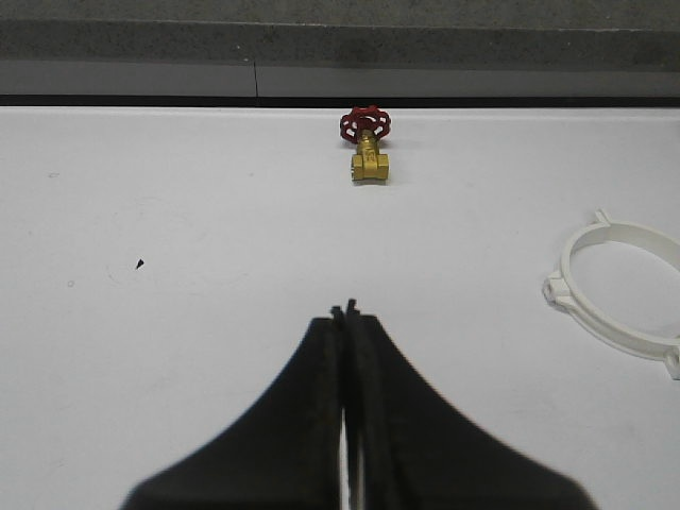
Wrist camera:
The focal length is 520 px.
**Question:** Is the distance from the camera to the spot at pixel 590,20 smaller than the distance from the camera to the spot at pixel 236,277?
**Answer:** No

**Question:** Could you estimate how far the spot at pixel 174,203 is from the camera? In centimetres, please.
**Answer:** Roughly 47.5 centimetres

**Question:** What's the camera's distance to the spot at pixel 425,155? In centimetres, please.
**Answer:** Roughly 53.6 centimetres

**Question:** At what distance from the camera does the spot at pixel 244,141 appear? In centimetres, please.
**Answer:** Roughly 54.2 centimetres

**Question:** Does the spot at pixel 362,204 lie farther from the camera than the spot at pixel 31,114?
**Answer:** No

